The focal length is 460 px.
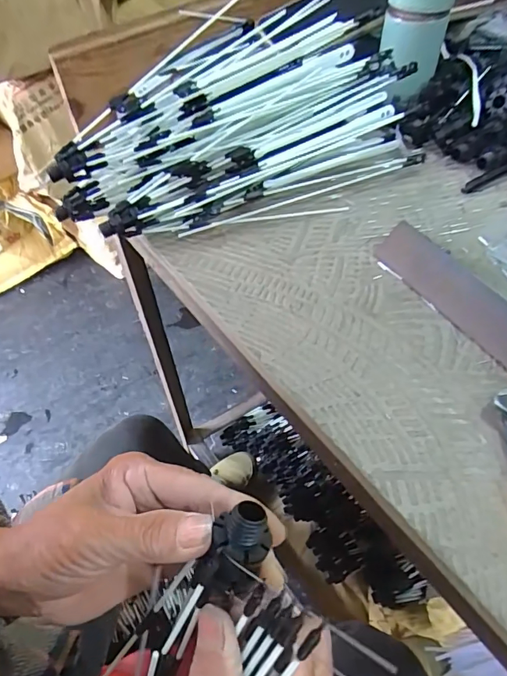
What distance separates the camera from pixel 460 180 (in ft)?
1.642

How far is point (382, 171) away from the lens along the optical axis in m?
0.501

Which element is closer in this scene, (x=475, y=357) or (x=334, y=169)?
(x=475, y=357)

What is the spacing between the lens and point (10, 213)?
1.596m

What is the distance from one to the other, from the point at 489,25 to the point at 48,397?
127.3cm

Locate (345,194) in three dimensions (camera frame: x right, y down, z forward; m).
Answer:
(0.090, -0.137, 0.492)

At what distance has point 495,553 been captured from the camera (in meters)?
0.250

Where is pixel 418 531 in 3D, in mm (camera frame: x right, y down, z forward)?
(97, 115, 261)

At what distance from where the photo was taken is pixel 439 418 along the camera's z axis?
0.312 meters

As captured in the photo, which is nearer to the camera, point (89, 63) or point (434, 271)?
point (434, 271)

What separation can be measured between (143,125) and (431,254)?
0.280 metres

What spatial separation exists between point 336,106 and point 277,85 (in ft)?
0.194

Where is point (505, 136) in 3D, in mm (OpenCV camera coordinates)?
(244, -190, 500)

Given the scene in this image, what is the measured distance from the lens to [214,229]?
1.473 ft

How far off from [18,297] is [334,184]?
156.3 centimetres

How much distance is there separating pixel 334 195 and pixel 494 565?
36.2 centimetres

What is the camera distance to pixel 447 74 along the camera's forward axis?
0.580 meters

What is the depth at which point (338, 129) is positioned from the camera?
48.0 centimetres

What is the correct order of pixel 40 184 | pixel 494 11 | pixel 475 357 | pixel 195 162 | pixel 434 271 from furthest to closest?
pixel 40 184 > pixel 494 11 > pixel 195 162 > pixel 434 271 > pixel 475 357

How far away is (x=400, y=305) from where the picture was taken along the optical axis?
15.21 inches

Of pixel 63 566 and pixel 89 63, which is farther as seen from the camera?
pixel 89 63

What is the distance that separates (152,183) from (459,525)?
1.247 feet

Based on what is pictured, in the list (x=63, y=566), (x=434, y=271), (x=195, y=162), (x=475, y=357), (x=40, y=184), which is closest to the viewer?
(x=63, y=566)
